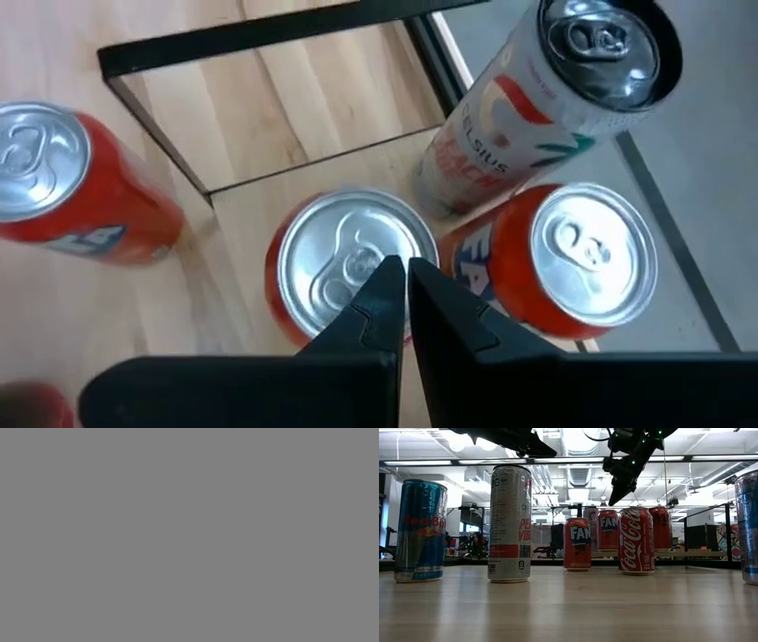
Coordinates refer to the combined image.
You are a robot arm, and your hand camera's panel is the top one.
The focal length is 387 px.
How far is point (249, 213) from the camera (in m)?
0.25
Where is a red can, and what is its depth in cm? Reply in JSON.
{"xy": [343, 275], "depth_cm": 12.3}
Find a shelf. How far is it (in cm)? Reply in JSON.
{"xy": [320, 101], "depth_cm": 32.4}
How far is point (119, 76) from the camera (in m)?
0.12
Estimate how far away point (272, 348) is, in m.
0.23
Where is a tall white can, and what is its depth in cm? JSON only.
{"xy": [533, 101], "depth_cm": 13.4}
